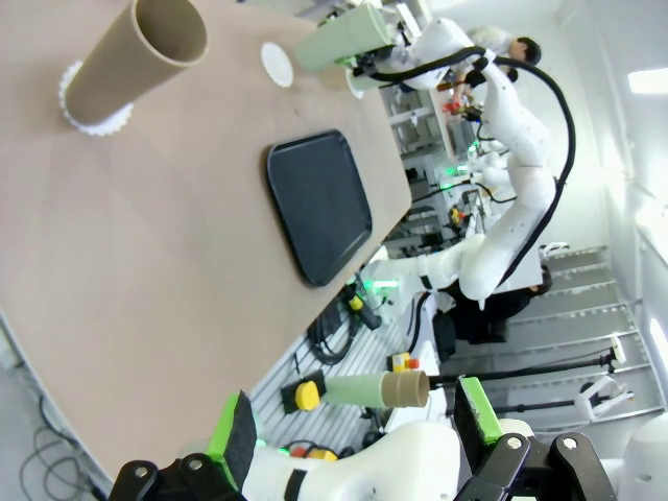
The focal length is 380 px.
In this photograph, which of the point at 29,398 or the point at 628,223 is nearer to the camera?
the point at 29,398

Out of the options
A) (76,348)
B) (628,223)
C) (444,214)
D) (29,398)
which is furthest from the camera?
(628,223)

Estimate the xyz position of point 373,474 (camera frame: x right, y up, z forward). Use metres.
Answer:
(0.052, -0.290, 0.449)

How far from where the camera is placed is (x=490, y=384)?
3.642 m

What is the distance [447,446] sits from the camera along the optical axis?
1.532 ft

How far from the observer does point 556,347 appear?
3754 mm

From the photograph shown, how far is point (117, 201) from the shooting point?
0.363 metres

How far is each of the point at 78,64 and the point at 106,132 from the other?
9.3 centimetres

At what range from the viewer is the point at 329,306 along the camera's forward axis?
37.37 inches

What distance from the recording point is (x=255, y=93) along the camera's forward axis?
0.601 m

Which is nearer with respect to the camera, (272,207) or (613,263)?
(272,207)

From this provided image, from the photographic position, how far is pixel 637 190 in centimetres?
309.9

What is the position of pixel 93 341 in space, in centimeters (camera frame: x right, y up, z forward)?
(-23.7, -8.4, 31.6)

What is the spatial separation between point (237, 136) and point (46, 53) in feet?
1.037

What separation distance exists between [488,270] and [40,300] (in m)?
0.960

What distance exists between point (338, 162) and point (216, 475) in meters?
0.780

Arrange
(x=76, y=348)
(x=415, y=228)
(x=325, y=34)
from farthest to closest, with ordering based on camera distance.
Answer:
1. (x=415, y=228)
2. (x=325, y=34)
3. (x=76, y=348)

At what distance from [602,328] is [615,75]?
9.370 ft

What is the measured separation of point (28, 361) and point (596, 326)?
4843 mm

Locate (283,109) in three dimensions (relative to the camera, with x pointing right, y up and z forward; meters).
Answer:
(-0.094, 0.274, 0.667)

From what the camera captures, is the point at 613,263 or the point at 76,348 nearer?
the point at 76,348

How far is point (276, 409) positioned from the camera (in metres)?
0.741

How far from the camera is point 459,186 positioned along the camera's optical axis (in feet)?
8.455
